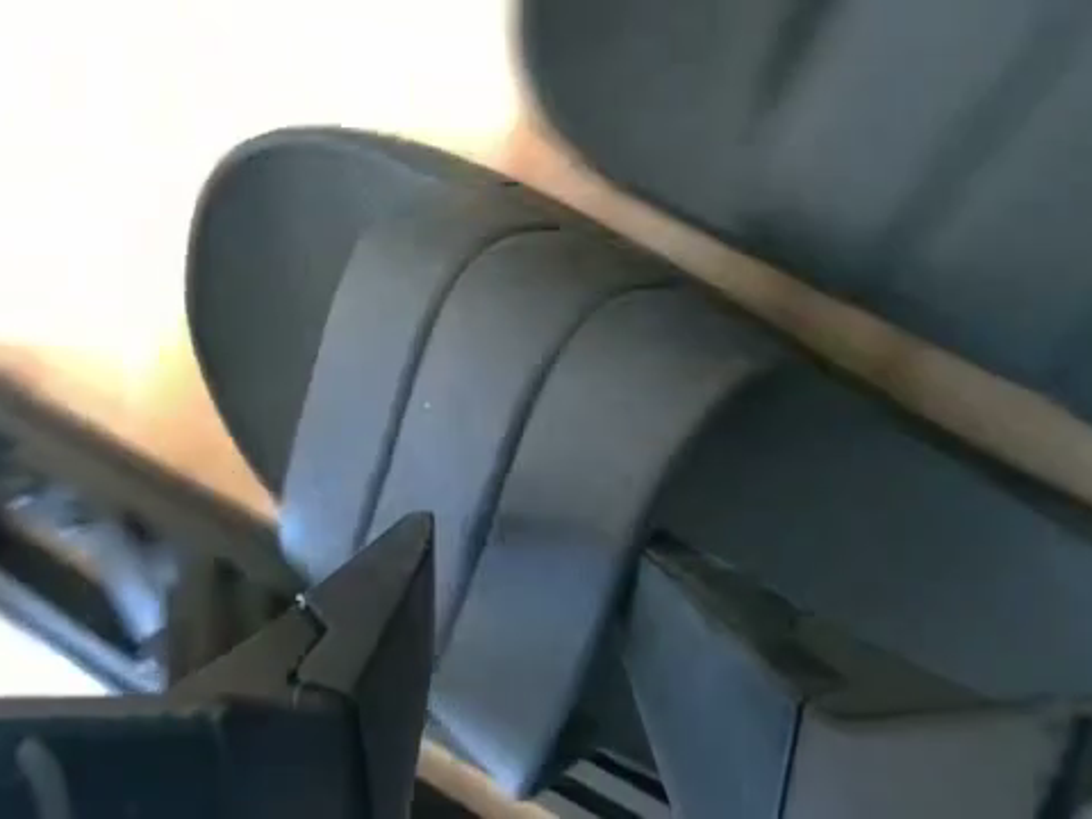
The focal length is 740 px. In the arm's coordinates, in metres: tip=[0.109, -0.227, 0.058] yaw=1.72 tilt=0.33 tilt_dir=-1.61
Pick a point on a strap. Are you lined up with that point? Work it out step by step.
Strap: pixel (485, 499)
Spot straight below the gripper: (525, 545)
Error right in the image ≈ -0.007 m
Error up in the image ≈ 0.006 m
Image right, in the arm's axes = (cos(yaw), sin(yaw)) = (cos(1.72), sin(1.72)) = (-0.149, 0.989)
Image up, in the arm's axes = (-sin(yaw), cos(yaw)) = (-0.989, -0.149)
Move = error right · image right + error up · image up = -0.007 · (-0.149, 0.989) + 0.006 · (-0.989, -0.149) = (-0.005, -0.008) m
New position = tip + move = (0.109, -0.227) + (-0.005, -0.008) = (0.104, -0.235) m
Distance to move = √((-0.005)² + (-0.008)²) = 0.009 m
Lined up (within 0.02 m)? 0.009 < 0.02, so yes
